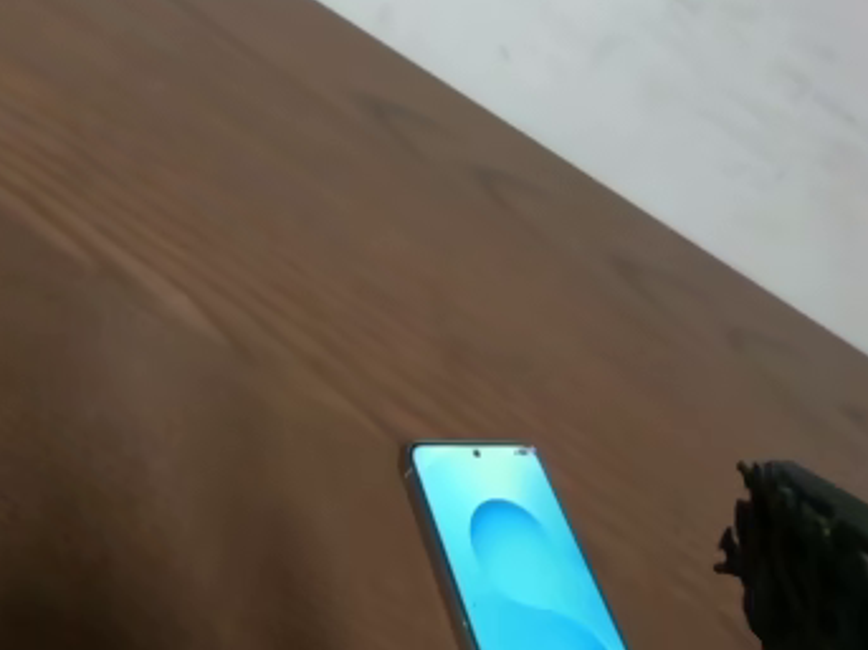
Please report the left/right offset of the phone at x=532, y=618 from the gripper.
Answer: Right: 6.3 centimetres.
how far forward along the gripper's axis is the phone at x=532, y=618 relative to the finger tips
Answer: 12.7 centimetres.
